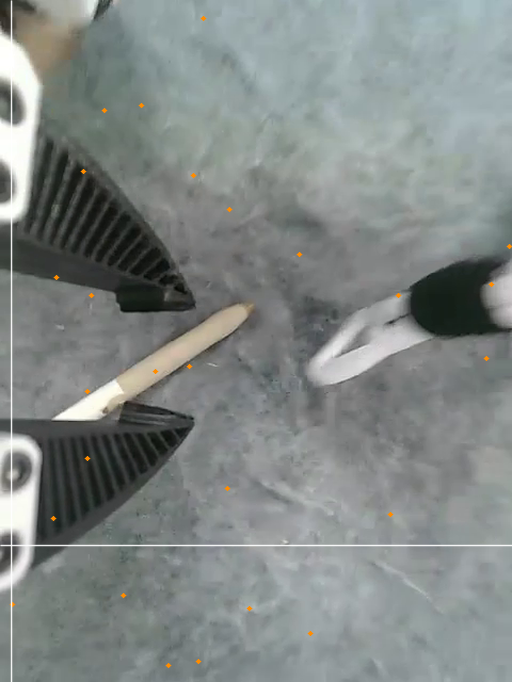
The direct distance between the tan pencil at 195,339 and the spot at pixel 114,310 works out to 1.5 inches.
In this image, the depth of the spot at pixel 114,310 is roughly 8.3 inches.
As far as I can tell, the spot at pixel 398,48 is 9.5 inches from the camera.
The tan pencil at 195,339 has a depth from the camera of 8.2 inches.
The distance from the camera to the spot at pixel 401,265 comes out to 9.1 inches.
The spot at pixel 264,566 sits 8.2 inches from the camera.
